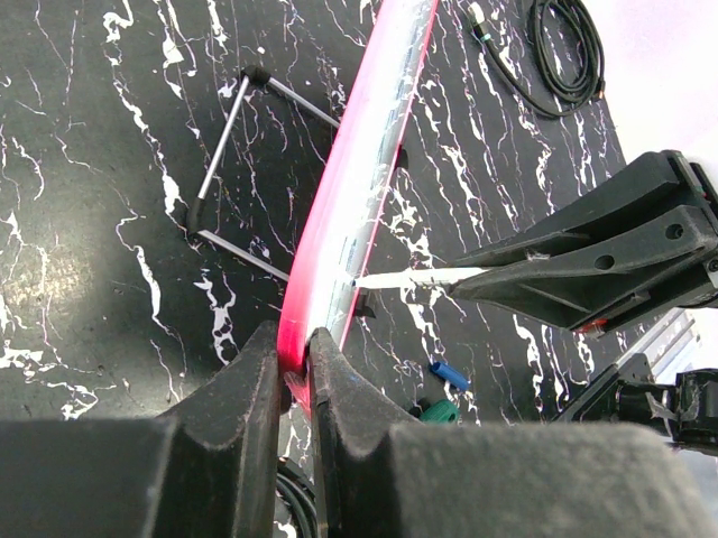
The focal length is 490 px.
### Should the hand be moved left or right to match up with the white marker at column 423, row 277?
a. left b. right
b

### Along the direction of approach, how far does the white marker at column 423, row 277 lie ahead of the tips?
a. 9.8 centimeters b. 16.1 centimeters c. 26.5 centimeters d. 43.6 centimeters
a

